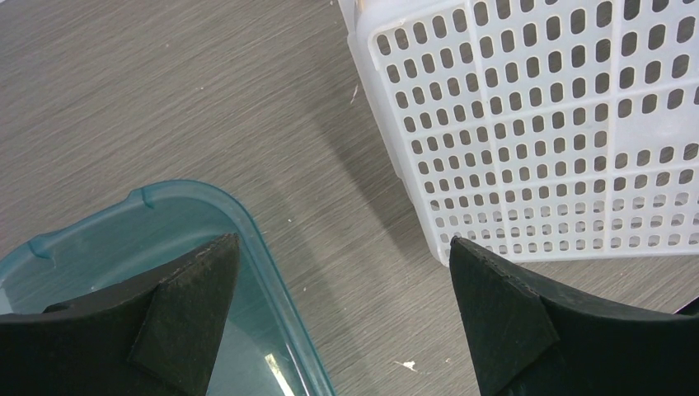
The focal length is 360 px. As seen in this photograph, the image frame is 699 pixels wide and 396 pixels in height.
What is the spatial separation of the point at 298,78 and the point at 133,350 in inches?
14.74

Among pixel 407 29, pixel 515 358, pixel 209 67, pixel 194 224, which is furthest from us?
pixel 209 67

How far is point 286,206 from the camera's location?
0.380 m

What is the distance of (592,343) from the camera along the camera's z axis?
0.205 feet

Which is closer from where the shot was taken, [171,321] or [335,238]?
[171,321]

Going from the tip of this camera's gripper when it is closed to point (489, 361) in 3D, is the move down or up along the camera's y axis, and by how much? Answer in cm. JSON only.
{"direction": "down", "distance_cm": 3.2}

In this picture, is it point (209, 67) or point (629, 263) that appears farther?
point (209, 67)

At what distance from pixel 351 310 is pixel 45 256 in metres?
0.272

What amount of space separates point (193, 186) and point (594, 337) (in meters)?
0.300

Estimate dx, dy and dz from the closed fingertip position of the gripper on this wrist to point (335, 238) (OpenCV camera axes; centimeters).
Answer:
(-1.1, 2.2, 22.4)

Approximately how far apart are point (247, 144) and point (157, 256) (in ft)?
0.497

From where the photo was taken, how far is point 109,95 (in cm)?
40.8

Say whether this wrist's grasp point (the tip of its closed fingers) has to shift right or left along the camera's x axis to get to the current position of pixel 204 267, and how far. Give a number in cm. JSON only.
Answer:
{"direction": "left", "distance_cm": 4.4}

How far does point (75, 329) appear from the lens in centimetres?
6.1

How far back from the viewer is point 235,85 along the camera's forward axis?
1.339 feet

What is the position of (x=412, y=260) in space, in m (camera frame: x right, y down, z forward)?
(0.065, 0.062, 0.368)

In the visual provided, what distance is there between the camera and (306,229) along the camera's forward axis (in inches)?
14.78

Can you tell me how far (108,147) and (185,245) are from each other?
0.146 metres

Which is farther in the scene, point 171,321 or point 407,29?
point 407,29

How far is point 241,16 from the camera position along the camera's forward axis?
1.395 ft

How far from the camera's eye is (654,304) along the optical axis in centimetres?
35.6

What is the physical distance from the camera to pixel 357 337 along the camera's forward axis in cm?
35.4

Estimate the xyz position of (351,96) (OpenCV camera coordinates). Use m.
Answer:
(0.003, -0.118, 0.404)

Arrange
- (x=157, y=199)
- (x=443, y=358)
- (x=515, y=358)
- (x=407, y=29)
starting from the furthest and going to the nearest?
(x=443, y=358), (x=157, y=199), (x=407, y=29), (x=515, y=358)

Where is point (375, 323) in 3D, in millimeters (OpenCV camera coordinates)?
(26, 124, 356)

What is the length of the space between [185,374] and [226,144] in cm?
32.7

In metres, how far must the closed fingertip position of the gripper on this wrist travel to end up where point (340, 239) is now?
0.225
